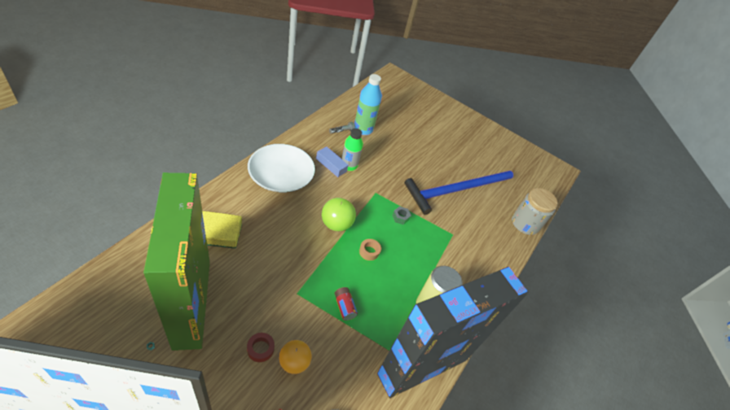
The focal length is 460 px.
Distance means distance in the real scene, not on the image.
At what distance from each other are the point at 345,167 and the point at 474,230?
37.5 centimetres

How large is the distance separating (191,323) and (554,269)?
5.687 ft

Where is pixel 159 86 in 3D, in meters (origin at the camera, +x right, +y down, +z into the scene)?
(-1.072, -0.618, 2.381)

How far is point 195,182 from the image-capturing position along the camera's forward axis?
29.96 inches

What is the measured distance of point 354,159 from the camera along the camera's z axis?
47.56 inches

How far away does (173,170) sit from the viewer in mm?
2042

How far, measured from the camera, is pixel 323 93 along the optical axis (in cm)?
259.4

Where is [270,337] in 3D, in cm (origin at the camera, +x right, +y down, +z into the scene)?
(-18.4, 25.7, 88.6)

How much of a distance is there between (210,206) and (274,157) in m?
0.22

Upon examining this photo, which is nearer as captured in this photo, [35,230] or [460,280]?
[460,280]

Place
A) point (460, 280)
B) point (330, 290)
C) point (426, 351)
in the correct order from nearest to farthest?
point (426, 351), point (460, 280), point (330, 290)

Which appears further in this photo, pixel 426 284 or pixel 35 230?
pixel 35 230

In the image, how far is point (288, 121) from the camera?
2.39m

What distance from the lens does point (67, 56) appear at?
240.3 centimetres

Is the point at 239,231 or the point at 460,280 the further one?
the point at 239,231

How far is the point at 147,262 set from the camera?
0.65 meters

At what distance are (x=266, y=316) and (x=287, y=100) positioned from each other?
5.802ft

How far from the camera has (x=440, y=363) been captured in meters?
0.83

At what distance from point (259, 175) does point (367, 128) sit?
355mm

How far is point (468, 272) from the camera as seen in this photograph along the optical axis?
1.09 m

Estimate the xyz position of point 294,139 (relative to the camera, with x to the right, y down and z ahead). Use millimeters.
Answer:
(-197, -184, 1278)

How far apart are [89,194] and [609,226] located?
2415 millimetres

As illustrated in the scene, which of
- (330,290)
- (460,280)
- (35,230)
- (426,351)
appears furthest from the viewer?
(35,230)
